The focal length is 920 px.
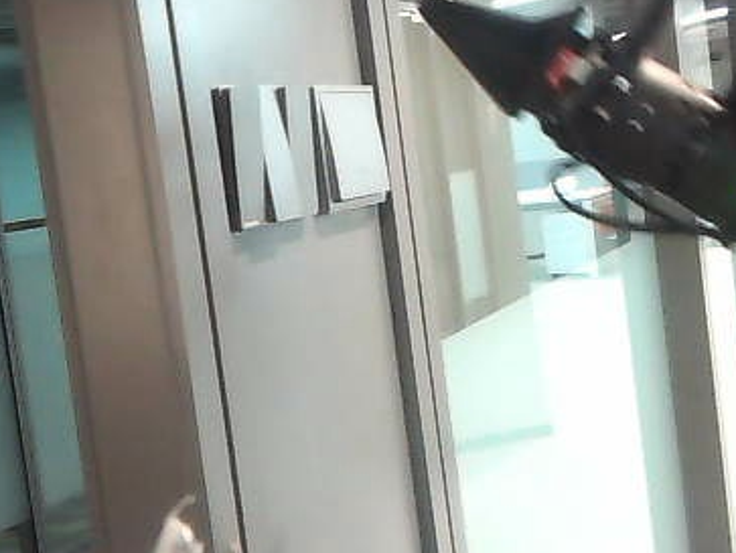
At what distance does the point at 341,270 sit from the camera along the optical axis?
646 millimetres

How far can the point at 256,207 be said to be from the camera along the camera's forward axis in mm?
547

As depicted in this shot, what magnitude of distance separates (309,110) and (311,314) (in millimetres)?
137

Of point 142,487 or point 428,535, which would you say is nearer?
point 142,487

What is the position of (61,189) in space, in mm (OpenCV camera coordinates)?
(-171, -49, 502)

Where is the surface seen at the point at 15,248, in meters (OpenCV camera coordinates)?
(-1.298, -0.102, 3.302)

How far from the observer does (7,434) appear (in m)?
3.27

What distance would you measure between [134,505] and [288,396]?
4.53 inches

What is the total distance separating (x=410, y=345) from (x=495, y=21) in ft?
1.03

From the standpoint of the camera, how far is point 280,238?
57.8 cm

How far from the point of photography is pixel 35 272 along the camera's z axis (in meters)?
3.38

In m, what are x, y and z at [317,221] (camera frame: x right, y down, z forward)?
(-0.034, -0.037, 0.621)

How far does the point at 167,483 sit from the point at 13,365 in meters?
3.02

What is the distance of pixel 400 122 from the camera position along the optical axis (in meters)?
0.71

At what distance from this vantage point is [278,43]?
0.59 meters

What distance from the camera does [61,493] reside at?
3471mm

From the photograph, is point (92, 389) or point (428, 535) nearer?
point (92, 389)

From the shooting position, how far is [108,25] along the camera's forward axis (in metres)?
0.47

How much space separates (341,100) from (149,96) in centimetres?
19.5

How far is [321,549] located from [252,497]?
87 mm

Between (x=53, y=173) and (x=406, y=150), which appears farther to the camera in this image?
(x=406, y=150)
